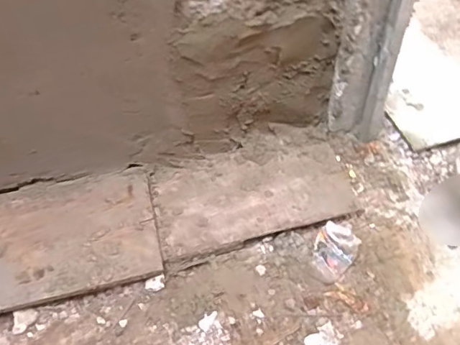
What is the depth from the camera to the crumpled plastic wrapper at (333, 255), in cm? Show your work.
Opposite edges: (330, 220), (330, 283)
True size across the line of sight ≈ 15.5 cm
Size in pixels = 283 − 220 = 63 px
Focal length ≈ 480 px
Depth = focal length × true size ÷ size in pixels = 480 × 15.5 ÷ 63 = 118.1 cm
